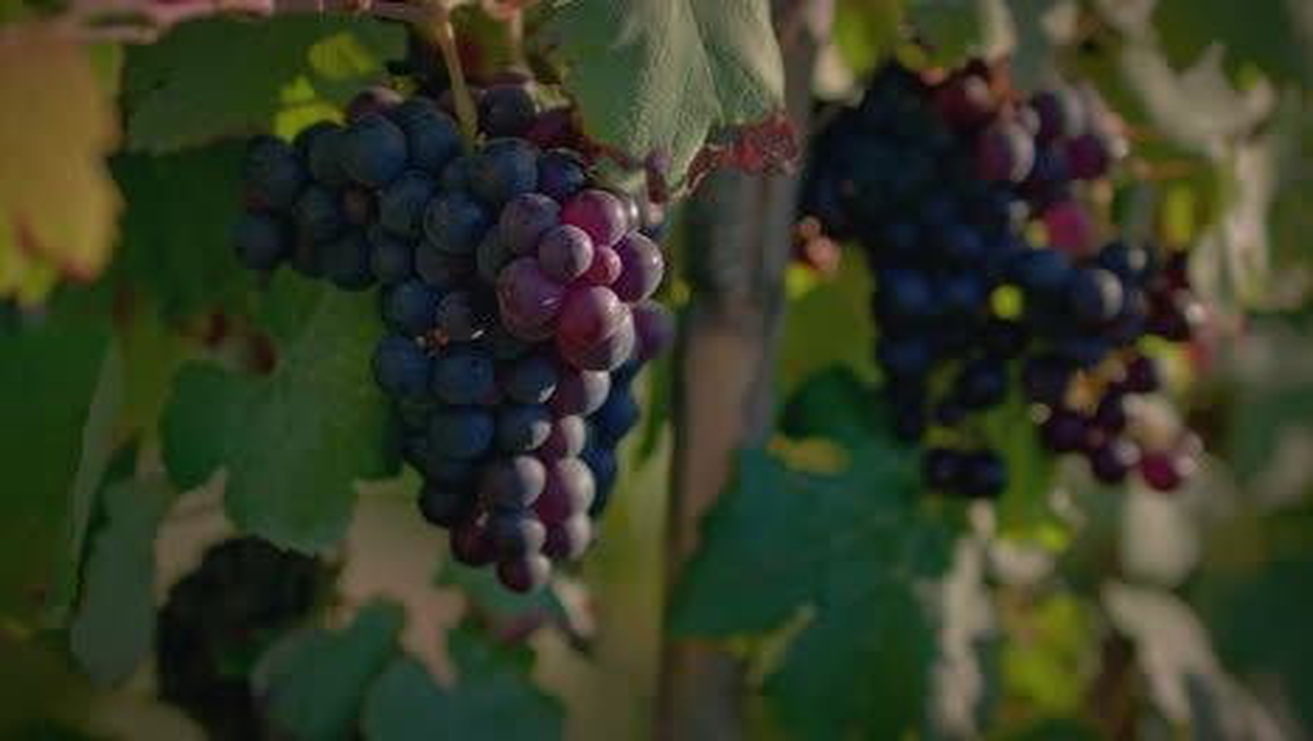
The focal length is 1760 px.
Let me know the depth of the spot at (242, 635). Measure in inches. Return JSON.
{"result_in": 20.2}

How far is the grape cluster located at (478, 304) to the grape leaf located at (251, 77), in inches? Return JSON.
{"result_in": 3.5}

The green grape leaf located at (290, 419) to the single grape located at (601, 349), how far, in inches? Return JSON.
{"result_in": 3.5}

